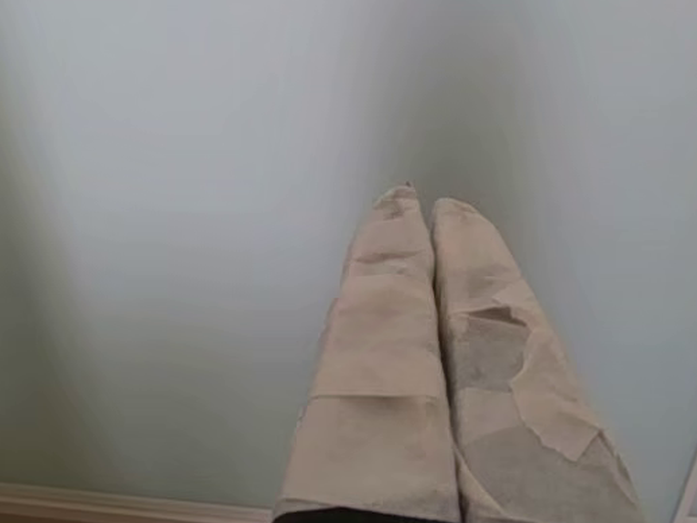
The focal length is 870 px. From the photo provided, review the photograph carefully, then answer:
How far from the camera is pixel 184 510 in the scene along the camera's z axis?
913 millimetres

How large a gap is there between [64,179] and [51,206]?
0.031 metres

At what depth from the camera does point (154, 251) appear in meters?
0.714

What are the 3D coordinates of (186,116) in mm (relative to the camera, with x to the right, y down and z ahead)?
(-120, -107, 639)

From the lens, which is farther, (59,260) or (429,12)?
(59,260)

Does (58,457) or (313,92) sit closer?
(313,92)

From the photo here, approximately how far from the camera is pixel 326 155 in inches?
25.52

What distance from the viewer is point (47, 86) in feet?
2.083

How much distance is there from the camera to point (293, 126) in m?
0.636

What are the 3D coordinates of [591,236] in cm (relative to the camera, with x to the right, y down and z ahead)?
(18.6, -1.9, 66.9)

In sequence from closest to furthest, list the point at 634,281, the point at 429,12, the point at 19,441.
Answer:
the point at 429,12
the point at 634,281
the point at 19,441

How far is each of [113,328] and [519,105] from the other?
40.2cm

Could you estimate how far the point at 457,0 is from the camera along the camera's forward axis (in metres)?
0.572

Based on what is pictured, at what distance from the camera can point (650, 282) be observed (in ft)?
2.264

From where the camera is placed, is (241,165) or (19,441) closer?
(241,165)

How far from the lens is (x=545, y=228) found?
66.9cm

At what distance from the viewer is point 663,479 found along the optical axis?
0.822 metres

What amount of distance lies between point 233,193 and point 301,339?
0.489 feet

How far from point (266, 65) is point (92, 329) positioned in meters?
0.308

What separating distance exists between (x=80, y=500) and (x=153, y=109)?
484 mm

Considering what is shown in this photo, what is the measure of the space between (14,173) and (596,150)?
446mm

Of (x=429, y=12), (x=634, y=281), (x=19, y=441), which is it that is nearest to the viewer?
(x=429, y=12)

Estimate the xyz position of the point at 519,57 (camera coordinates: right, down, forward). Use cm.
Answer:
(11.5, -13.8, 59.1)
